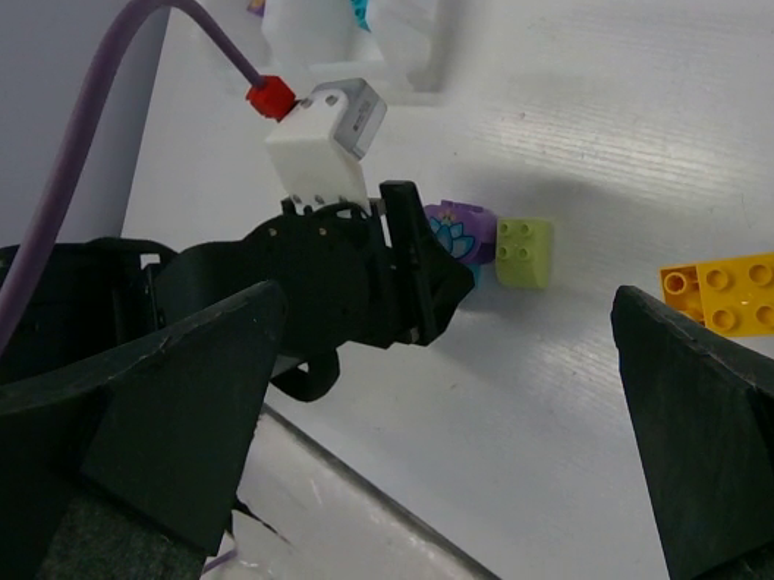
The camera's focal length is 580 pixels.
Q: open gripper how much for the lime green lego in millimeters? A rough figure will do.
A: About 37 mm
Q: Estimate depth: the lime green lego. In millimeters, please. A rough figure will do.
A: About 390 mm
